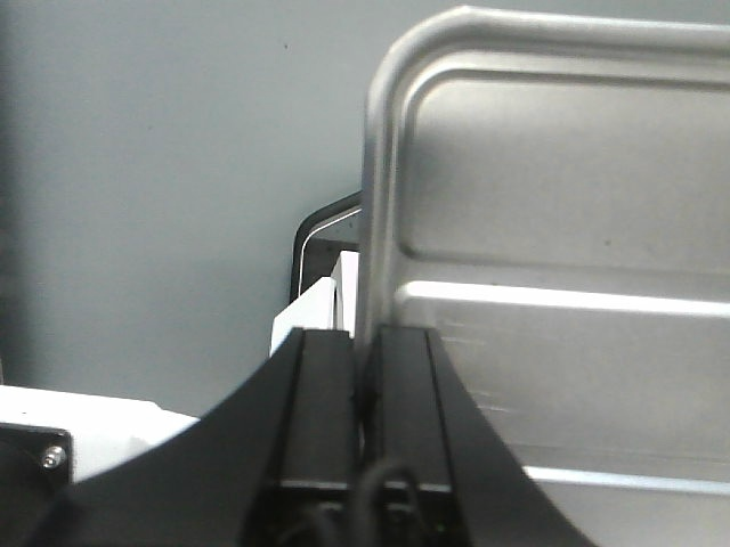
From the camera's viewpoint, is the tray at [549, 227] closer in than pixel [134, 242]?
Yes
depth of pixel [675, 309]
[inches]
Approx. 4.6 inches
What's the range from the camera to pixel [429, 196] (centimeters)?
Approx. 11.1 centimeters
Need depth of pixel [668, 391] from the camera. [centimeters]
Approx. 12.3 centimeters
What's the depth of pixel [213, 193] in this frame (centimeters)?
Approx. 91.9 centimeters
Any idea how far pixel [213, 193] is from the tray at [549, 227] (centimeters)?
Approx. 85.3 centimeters
